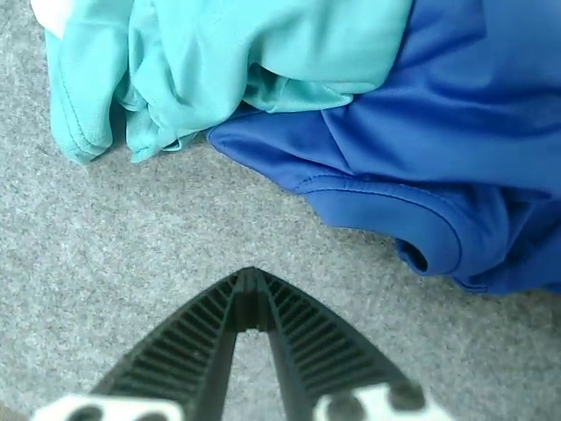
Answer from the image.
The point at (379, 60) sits 15.9 centimeters from the camera.
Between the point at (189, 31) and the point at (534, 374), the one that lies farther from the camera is the point at (534, 374).
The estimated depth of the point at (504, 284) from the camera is 17.9 centimeters.
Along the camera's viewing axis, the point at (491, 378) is 19.7 centimeters out.
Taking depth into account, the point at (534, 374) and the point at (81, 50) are 27.0 centimeters apart.
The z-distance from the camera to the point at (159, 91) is 17.9 centimeters.
